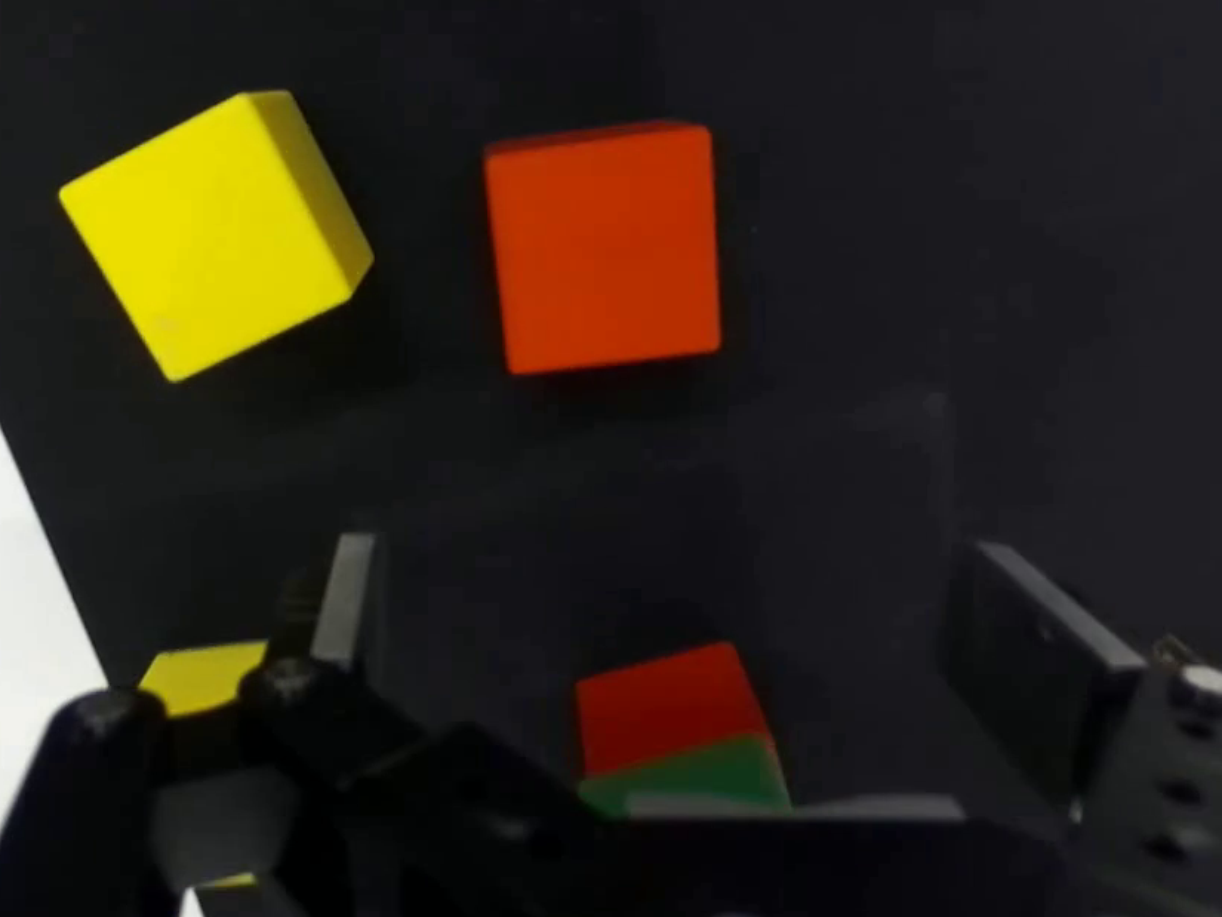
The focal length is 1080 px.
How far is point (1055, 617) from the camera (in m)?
0.134
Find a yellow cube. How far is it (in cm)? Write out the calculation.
Location: (215, 224)
Opposite edges: (167, 132), (273, 335)
Size in pixels = √((273 - 167)² + (335 - 132)²) = 229 px
True size ≈ 5.0 cm
Distance = focal length · true size / size in pixels = 1080 · 5.0 / 229 = 23.6 cm
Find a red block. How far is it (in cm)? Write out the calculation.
Location: (662, 705)
Opposite edges: (581, 725), (751, 690)
Size in pixels = √((751 - 581)² + (725 - 690)²) = 174 px
True size ≈ 4.9 cm
Distance = focal length · true size / size in pixels = 1080 · 4.9 / 174 = 30.4 cm
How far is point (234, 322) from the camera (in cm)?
25.1
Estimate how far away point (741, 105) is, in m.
0.282
